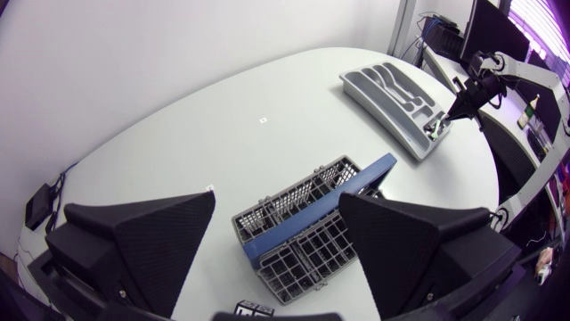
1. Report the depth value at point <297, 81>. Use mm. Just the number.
666
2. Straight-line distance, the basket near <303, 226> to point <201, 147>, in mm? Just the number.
407
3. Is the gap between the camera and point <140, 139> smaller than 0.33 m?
no
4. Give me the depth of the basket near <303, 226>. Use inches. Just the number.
6.9
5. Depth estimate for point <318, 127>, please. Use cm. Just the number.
53.5
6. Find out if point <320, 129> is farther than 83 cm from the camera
no
